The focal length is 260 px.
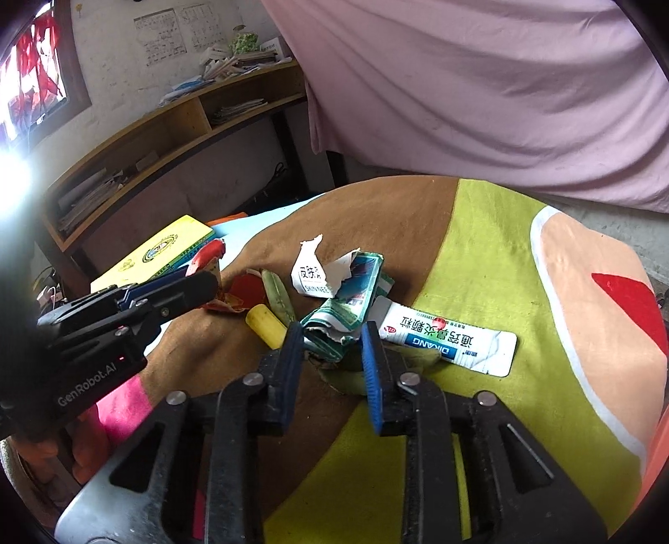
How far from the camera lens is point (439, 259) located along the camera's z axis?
0.15 m

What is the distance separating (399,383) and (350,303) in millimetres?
61

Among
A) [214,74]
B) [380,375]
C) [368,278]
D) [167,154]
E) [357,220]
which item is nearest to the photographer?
[380,375]

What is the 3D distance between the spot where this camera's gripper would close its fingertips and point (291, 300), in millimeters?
42

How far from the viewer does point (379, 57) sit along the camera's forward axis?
63.0 centimetres

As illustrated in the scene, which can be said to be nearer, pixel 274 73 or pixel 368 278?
pixel 368 278

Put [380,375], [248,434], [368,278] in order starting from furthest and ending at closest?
[368,278], [380,375], [248,434]

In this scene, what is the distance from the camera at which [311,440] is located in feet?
0.32

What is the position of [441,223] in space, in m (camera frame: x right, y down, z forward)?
(0.079, -0.030, 0.168)

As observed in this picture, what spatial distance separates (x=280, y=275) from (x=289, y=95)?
96.3 cm

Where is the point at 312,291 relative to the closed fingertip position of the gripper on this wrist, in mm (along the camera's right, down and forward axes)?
(-11, -22, 17)

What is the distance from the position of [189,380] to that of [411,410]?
0.419 ft

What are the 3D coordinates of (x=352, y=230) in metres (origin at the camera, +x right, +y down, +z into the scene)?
(0.017, -0.027, 0.193)

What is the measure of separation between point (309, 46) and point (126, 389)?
105.2 cm

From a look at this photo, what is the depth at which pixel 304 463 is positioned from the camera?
0.288 feet

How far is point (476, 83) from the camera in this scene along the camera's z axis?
0.54 meters

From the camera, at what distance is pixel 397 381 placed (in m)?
0.08

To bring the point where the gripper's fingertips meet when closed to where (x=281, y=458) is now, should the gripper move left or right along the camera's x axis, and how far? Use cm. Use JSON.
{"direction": "left", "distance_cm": 2.3}

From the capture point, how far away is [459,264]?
14.3cm

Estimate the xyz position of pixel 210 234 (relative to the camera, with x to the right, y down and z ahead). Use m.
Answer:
(-0.141, -0.038, 0.281)

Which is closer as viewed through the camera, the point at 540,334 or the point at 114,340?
the point at 114,340

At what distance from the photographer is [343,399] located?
0.11 m

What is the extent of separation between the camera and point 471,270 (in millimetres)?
137

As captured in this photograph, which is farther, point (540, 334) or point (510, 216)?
point (510, 216)

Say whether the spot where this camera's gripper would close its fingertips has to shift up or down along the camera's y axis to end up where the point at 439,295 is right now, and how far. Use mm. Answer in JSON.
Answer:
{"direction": "up", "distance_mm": 20}

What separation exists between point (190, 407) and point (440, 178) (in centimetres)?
24.2

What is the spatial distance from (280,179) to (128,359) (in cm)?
132.7
